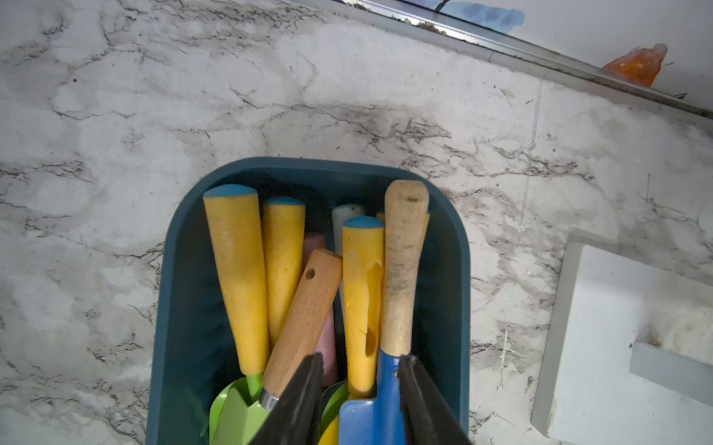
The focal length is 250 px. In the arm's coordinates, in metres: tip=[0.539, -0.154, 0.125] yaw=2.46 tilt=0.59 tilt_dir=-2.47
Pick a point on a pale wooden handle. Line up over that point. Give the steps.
Pale wooden handle: pixel (315, 292)
Where the gripper would land: (347, 328)
Gap right in the picture ≈ -0.019 m
Gap up in the picture ≈ 0.020 m
Picture right, in the arm's axes = (cos(yaw), sin(yaw)) = (cos(2.46), sin(2.46)) = (-0.777, 0.630)
Picture up, in the arm's axes = (-sin(yaw), cos(yaw)) = (-0.630, -0.777)
Move = gap right · picture right + gap up · picture up = -0.019 · (-0.777, 0.630) + 0.020 · (-0.630, -0.777) = (0.002, -0.028) m
New position = tip + move = (0.539, -0.154) + (0.002, -0.028) = (0.541, -0.182) m
Distance to move = √(0.002² + (-0.028)²) = 0.028 m
Lined up before the move (within 0.02 m)? 0.028 ≥ 0.02, so no
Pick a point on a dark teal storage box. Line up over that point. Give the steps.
Dark teal storage box: pixel (194, 346)
Where the gripper would land: (347, 328)
Gap right in the picture ≈ -0.089 m
Gap up in the picture ≈ -0.009 m
Picture right, in the arm's axes = (cos(yaw), sin(yaw)) = (cos(2.46), sin(2.46)) = (-0.777, 0.630)
Picture up, in the arm's axes = (-sin(yaw), cos(yaw)) = (-0.630, -0.777)
Move = gap right · picture right + gap up · picture up = -0.089 · (-0.777, 0.630) + (-0.009) · (-0.630, -0.777) = (0.075, -0.049) m
New position = tip + move = (0.539, -0.154) + (0.075, -0.049) = (0.614, -0.203) m
Distance to move = √(0.075² + (-0.049)²) = 0.090 m
Lined up before the move (within 0.02 m)? 0.090 ≥ 0.02, so no
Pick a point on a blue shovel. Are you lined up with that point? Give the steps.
Blue shovel: pixel (370, 419)
Where the gripper would land: (347, 328)
Gap right in the picture ≈ 0.014 m
Gap up in the picture ≈ -0.051 m
Picture right, in the arm's axes = (cos(yaw), sin(yaw)) = (cos(2.46), sin(2.46)) = (-0.777, 0.630)
Picture up, in the arm's axes = (-sin(yaw), cos(yaw)) = (-0.630, -0.777)
Move = gap right · picture right + gap up · picture up = 0.014 · (-0.777, 0.630) + (-0.051) · (-0.630, -0.777) = (0.021, 0.048) m
New position = tip + move = (0.539, -0.154) + (0.021, 0.048) = (0.560, -0.106) m
Distance to move = √(0.021² + 0.048²) = 0.052 m
Lined up (within 0.02 m)? 0.052 ≥ 0.02, so no
